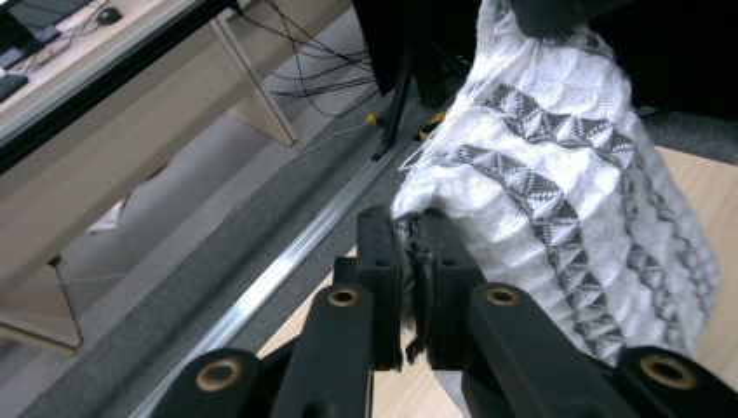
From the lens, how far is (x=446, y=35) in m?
1.353

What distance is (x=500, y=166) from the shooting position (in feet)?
0.313

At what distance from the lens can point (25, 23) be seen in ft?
4.597

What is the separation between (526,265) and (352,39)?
216.5 cm

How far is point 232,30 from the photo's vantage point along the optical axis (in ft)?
4.428

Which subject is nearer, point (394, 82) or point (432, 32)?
point (432, 32)

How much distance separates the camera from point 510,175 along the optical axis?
9.4 centimetres

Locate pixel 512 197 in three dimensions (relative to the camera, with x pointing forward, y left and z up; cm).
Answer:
(9.3, -3.5, 0.3)

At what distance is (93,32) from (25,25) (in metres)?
0.496

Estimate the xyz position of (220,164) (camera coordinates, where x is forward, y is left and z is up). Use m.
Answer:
(1.811, 0.715, 0.215)

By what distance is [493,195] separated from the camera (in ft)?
0.301

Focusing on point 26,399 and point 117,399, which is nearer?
point 117,399

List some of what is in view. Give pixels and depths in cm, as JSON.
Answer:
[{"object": "cloth", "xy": [557, 190], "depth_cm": 9.4}]

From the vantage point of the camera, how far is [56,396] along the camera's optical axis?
1275 millimetres

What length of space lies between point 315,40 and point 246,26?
0.733 m

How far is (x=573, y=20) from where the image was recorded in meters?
0.118

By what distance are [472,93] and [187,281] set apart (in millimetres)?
1524

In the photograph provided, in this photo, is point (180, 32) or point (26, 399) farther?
point (26, 399)
